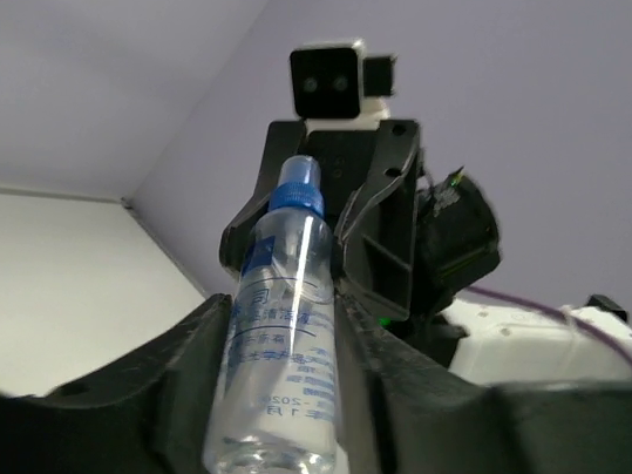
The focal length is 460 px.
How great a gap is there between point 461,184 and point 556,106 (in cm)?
50.3

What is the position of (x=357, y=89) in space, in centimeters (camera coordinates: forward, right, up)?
(26.6, 2.3, 8.4)

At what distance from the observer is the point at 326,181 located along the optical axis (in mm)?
243

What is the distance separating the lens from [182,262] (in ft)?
3.152

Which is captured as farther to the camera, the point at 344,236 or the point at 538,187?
the point at 538,187

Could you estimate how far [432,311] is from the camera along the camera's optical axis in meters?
0.313

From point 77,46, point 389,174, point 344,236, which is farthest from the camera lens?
point 77,46

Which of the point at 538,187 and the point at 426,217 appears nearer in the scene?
the point at 426,217

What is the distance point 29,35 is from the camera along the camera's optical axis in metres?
0.601

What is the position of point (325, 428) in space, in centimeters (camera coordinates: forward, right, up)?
(10.6, 0.2, -4.5)

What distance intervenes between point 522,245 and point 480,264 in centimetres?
45.1

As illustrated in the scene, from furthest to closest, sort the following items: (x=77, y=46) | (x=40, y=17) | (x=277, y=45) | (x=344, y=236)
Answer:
(x=277, y=45)
(x=77, y=46)
(x=40, y=17)
(x=344, y=236)

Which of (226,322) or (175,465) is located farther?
(226,322)

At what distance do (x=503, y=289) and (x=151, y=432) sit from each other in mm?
729

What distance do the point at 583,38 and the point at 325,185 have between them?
25.17 inches

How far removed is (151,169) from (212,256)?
242mm

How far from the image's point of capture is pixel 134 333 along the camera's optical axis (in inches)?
25.25

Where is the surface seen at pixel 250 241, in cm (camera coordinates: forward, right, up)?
(15.7, -2.3, -0.1)

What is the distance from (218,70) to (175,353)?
0.927 m

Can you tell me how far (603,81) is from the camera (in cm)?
67.5

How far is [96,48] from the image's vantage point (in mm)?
687

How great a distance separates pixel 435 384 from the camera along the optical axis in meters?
0.075

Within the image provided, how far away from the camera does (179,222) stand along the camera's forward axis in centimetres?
96.3
